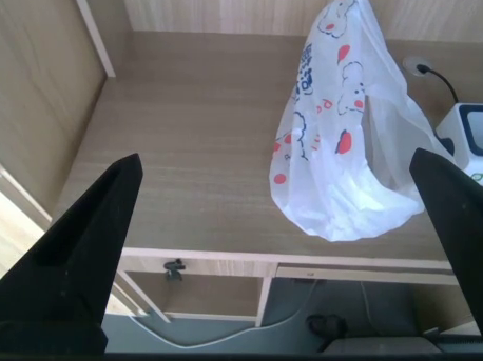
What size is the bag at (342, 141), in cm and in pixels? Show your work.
True span ≈ 26.8 cm
Opposite edges: (300, 62), (390, 230)
Span in pixels = √((390 - 300)² + (230 - 62)²) = 191 px
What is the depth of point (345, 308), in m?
1.11
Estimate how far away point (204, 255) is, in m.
0.46
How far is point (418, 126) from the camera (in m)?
0.52
